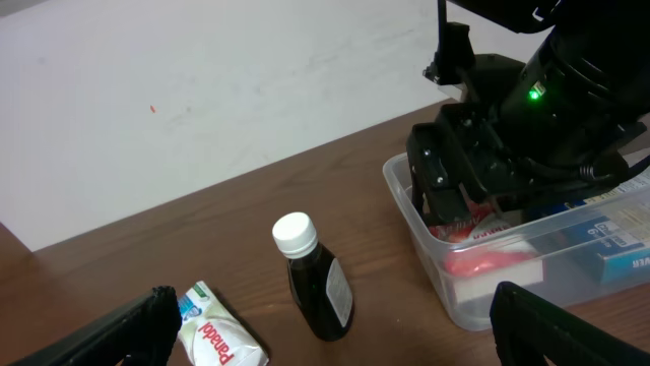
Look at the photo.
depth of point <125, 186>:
23.8 inches
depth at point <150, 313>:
3.2 inches
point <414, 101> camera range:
23.8 inches
